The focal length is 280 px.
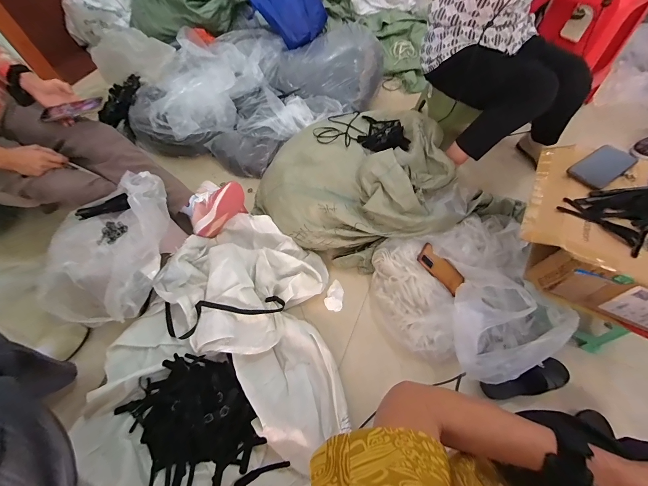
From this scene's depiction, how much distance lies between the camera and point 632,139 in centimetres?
130.8

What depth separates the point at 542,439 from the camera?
284mm

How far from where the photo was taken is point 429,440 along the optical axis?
9.47 inches

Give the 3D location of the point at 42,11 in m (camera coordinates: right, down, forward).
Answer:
(-1.447, -1.190, 1.464)

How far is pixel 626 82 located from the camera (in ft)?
3.81

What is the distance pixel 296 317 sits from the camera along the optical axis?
84.4 centimetres

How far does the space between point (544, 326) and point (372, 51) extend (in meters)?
1.25

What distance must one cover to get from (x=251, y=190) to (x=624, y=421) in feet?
4.12

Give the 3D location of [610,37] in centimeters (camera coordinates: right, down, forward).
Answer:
(102.0, -73.2, 101.3)

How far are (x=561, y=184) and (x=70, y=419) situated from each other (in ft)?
4.25

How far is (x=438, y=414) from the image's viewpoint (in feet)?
0.99

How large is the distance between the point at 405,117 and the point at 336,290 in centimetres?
68.0

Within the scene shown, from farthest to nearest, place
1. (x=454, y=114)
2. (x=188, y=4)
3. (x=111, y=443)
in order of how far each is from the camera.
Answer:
(x=188, y=4) > (x=454, y=114) > (x=111, y=443)

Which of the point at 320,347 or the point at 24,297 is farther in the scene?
the point at 24,297

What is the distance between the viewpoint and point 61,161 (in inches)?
31.38

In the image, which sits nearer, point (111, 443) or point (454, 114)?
point (111, 443)

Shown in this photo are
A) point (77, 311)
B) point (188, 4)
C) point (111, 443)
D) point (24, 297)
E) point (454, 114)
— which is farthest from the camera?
point (188, 4)

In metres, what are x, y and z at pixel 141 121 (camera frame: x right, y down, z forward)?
(-0.674, -0.449, 1.051)

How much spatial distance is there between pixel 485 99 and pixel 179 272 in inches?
42.42

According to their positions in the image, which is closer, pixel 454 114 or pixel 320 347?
pixel 320 347

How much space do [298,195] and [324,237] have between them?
0.15 metres

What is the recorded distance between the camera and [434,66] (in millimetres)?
970

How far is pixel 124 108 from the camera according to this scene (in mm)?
1167
